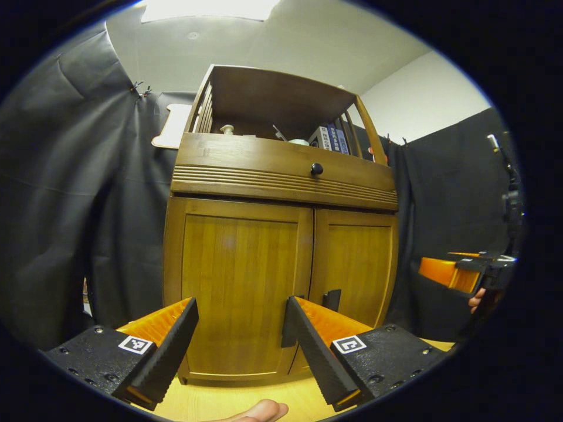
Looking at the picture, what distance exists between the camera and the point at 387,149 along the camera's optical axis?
103.7 cm

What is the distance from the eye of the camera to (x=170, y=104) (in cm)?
68.8

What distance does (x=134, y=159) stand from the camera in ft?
1.950

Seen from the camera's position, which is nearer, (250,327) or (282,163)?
(250,327)

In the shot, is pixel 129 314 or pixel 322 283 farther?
pixel 129 314

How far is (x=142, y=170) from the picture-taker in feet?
1.995

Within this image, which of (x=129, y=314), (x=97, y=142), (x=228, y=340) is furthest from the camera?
(x=129, y=314)

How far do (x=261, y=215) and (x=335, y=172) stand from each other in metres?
0.200

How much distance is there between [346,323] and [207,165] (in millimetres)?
328

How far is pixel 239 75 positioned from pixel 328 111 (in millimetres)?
413

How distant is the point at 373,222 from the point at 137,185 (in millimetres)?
832

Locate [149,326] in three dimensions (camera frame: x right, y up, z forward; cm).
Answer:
(-7.4, -8.1, 7.0)

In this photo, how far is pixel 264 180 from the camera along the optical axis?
0.337 metres

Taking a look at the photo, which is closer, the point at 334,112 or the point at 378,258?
the point at 378,258

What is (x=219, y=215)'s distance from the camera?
298 millimetres

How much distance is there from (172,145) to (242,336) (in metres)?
0.811

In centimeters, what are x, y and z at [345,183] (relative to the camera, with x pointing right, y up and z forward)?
(14.5, 6.8, 39.9)

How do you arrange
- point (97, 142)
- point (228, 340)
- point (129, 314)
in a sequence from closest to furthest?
point (228, 340) < point (97, 142) < point (129, 314)

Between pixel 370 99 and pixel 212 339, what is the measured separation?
238.0 cm

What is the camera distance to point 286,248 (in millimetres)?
327

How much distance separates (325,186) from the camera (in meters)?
0.378

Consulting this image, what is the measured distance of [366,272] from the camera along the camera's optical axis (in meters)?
0.378

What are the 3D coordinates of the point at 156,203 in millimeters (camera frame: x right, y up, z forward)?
(-487, 38, 618)
